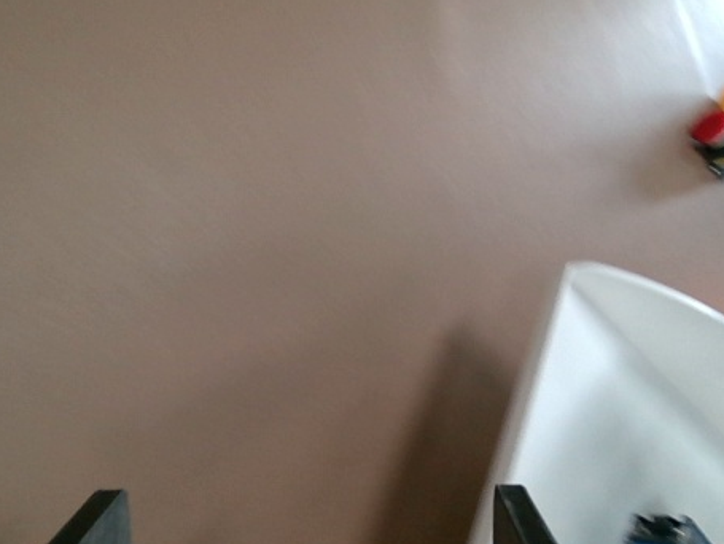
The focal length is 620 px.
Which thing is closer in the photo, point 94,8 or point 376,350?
point 94,8

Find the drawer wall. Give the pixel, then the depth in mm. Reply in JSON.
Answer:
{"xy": [586, 388], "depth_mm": 340}

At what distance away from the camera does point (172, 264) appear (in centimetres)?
27.6

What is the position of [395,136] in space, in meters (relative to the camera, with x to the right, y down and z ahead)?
(0.020, -0.084, 0.380)

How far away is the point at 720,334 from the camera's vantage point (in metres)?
0.347

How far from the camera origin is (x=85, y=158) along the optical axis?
26.0 centimetres

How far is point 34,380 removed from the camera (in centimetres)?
23.3

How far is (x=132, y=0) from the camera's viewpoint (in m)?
0.287

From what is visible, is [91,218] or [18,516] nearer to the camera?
[18,516]

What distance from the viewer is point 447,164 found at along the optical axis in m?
0.406

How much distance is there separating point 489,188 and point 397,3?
0.138 metres

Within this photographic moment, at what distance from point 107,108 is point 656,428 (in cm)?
35.3

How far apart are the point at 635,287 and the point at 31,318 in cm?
29.3

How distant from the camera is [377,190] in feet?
1.190

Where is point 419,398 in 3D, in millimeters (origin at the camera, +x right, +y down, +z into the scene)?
(32, 72, 352)

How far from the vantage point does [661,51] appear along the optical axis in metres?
0.656

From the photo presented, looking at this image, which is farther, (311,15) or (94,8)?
(311,15)

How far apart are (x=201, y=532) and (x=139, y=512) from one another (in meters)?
0.029
